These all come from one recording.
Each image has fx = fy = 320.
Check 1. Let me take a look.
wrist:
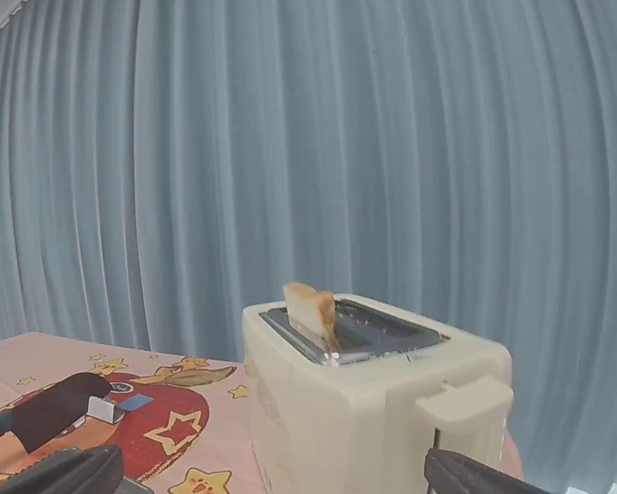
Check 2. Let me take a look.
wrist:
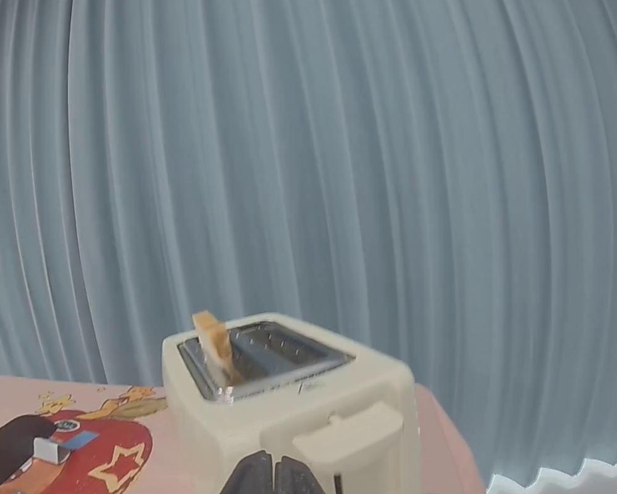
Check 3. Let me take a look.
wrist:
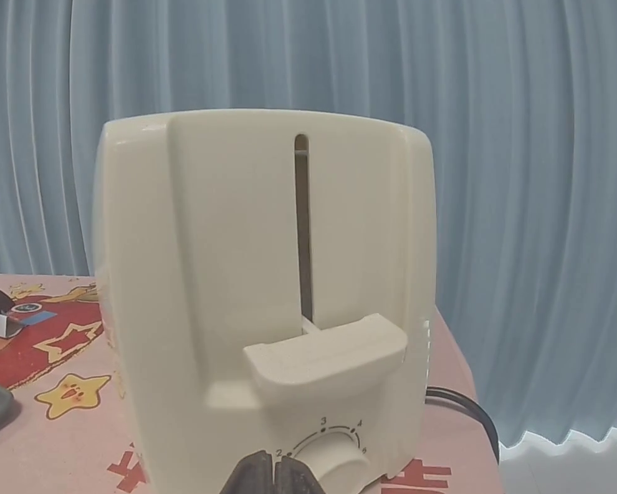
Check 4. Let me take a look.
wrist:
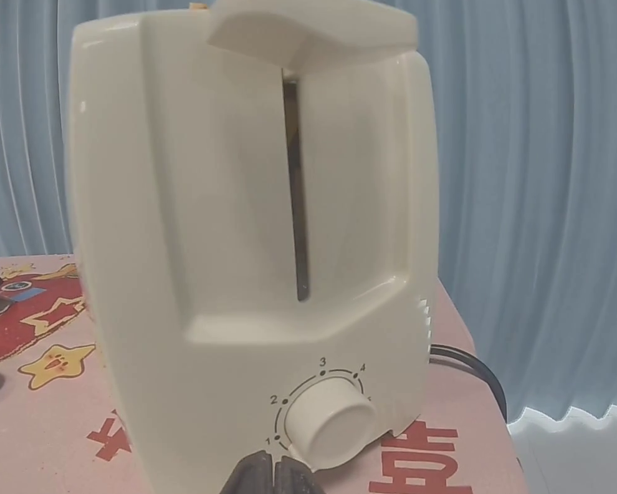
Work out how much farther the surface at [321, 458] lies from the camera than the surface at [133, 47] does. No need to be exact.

0.03 meters

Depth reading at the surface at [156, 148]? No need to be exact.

0.07 meters

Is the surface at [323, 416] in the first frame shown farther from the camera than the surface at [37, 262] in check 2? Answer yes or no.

no

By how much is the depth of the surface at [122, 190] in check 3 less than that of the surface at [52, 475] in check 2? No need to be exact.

0.19 meters

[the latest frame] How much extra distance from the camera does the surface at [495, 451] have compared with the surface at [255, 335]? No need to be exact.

0.04 meters

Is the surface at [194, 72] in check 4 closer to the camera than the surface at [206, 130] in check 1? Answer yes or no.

yes

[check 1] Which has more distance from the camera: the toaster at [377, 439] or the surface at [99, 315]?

the surface at [99, 315]

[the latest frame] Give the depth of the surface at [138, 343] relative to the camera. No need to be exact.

0.07 meters

